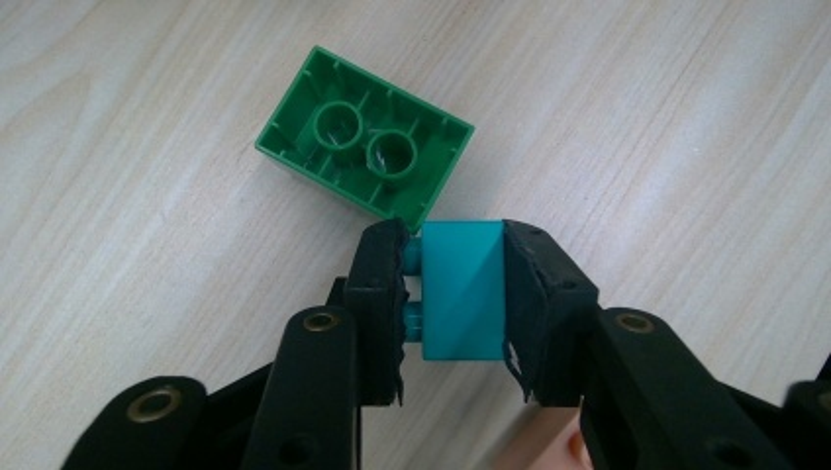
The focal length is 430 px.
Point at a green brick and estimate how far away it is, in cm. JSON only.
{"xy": [353, 132], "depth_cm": 12.2}
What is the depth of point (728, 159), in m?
0.132
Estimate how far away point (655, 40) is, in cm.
13.7
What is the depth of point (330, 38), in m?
0.138
